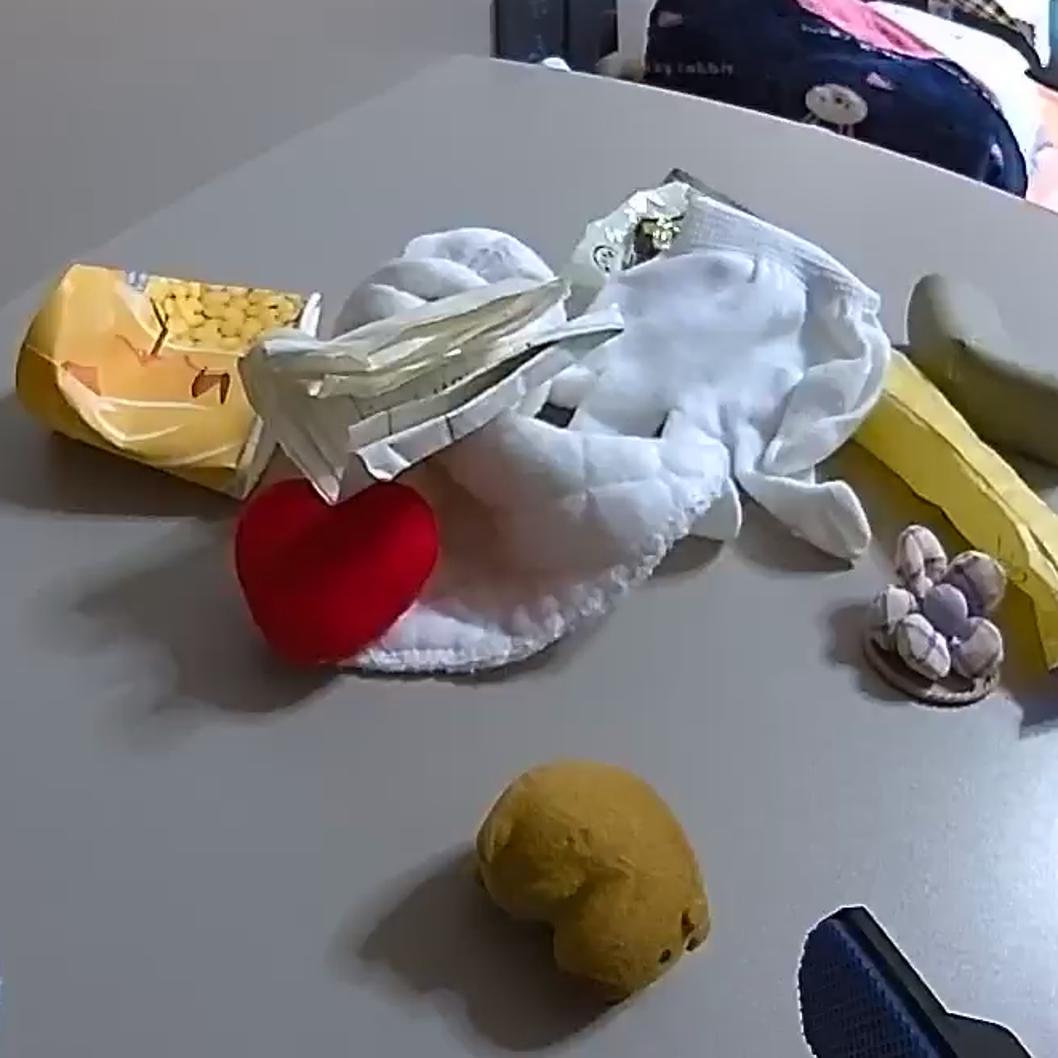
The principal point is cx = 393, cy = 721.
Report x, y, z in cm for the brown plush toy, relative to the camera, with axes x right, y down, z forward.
(3.3, 3.6, 17.2)

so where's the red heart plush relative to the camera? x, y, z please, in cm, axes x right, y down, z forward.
(-1.5, -2.3, 22.2)

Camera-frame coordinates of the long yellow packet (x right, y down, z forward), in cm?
(16.0, -4.3, 22.7)

